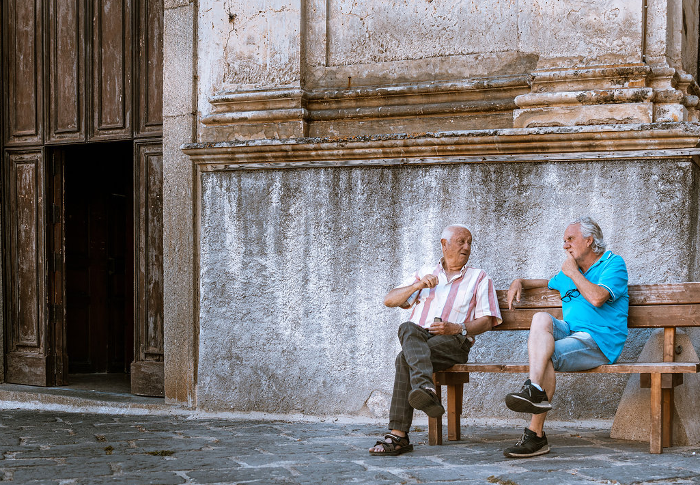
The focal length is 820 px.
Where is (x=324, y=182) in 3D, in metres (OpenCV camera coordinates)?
(-0.19, -0.44, 5.90)

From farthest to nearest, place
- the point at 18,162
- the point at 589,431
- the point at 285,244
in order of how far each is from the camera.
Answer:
the point at 18,162 → the point at 285,244 → the point at 589,431

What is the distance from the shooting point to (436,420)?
4631 mm

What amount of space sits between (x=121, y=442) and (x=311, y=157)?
7.81 feet

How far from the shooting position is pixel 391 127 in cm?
599

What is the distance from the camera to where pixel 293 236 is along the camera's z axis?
19.6 ft

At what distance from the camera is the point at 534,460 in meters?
4.08

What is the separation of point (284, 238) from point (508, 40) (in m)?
2.12

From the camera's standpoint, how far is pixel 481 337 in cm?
548

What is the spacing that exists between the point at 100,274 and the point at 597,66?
6224 millimetres

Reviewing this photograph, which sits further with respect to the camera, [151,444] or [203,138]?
[203,138]

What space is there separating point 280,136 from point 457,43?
1.46 meters

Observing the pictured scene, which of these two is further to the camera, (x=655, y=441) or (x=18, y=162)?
(x=18, y=162)

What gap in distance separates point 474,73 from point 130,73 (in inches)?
121

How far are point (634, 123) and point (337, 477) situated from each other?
2953mm

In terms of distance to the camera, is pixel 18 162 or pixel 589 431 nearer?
pixel 589 431

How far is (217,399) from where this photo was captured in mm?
6189

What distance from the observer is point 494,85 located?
5643 millimetres

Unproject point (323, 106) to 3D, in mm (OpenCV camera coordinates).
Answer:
(-202, -1025, 6182)

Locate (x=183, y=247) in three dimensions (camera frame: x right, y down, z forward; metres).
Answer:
(-1.33, 0.04, 6.50)

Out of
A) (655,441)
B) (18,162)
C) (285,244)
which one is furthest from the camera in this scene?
(18,162)

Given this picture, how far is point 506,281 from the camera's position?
5446mm

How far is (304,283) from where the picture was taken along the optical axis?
5940 millimetres
